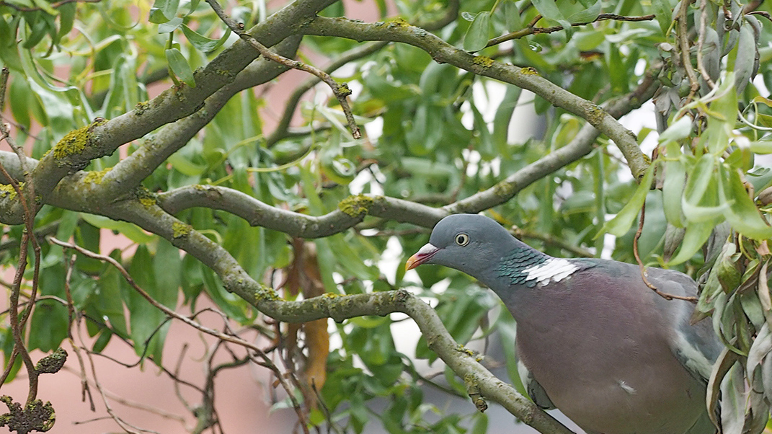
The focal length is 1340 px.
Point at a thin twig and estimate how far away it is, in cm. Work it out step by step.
Pixel: (557, 29)
Edges: (488, 42), (652, 13)
Apparent size = √((652 - 488)² + (42 - 13)²) = 167 px
Real size ≈ 12.7 cm
Distance = focal length · real size / apparent size = 1340 · 12.7 / 167 = 101.9 cm
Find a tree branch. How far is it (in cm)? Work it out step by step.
Pixel: (487, 71)
Edges: (313, 19), (645, 156)
Apparent size = √((645 - 313)² + (156 - 19)²) = 359 px
Real size ≈ 27.4 cm
Distance = focal length · real size / apparent size = 1340 · 27.4 / 359 = 102.3 cm
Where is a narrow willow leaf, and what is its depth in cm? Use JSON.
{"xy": [731, 425], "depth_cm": 84.6}
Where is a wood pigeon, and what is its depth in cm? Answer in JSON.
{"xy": [610, 365], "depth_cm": 113.1}
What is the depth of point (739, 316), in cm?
84.5
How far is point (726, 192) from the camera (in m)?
0.773
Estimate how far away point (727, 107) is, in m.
0.774
